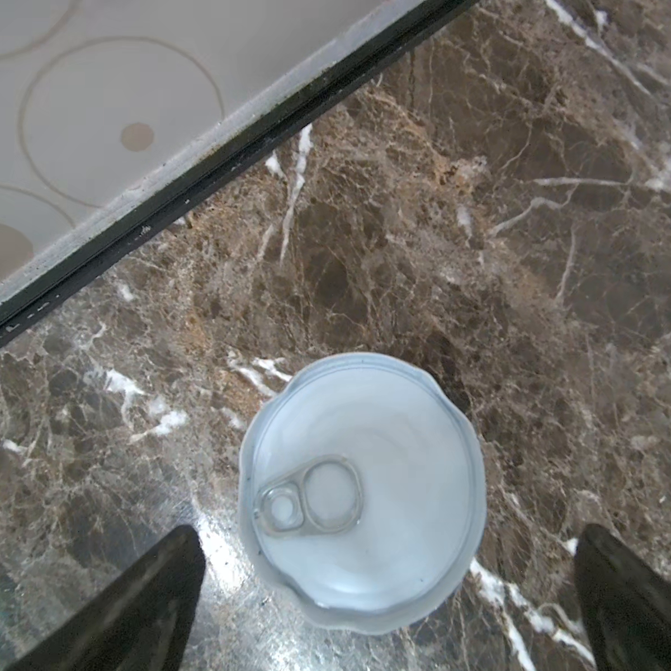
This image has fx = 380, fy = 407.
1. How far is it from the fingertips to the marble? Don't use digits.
eighteen centimetres
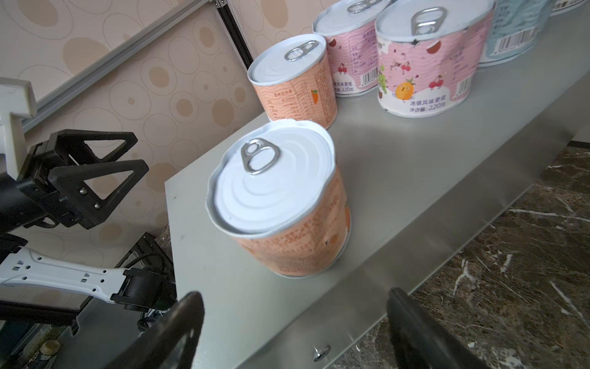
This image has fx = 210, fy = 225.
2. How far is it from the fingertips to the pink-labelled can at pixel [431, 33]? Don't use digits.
seventeen centimetres
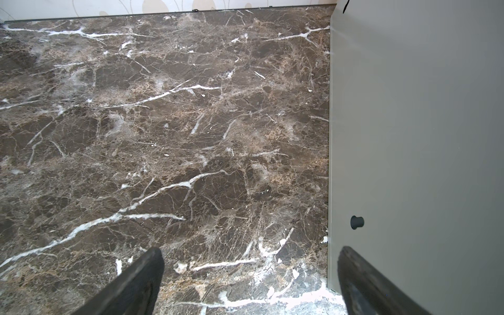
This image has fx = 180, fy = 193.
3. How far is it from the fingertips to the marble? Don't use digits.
twenty-eight centimetres
